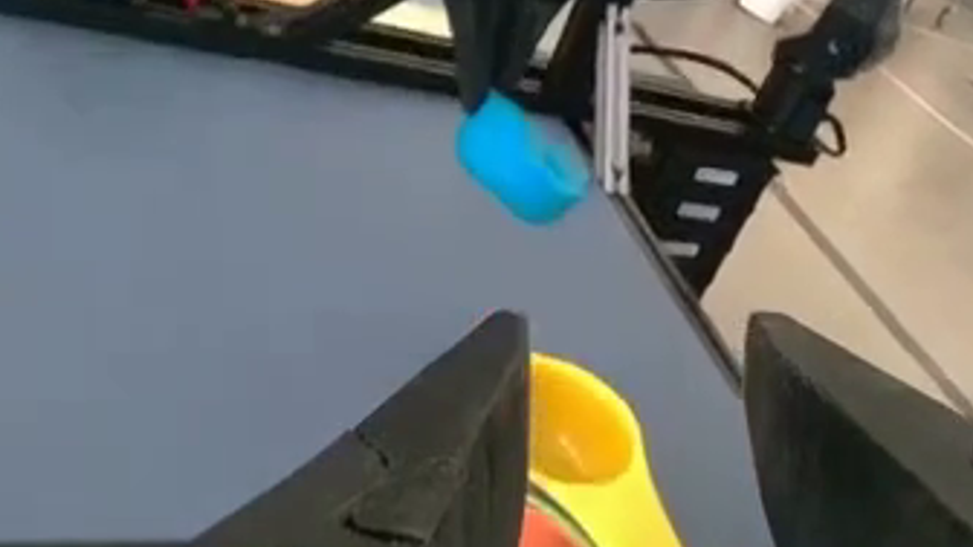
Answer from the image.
Is it an upward or downward move in the gripper's image to point at the yellow cup?
down
Along the approach direction, how far must the gripper still advance to reach the yellow cup? Report lengths in inches.
approximately 8.8 inches
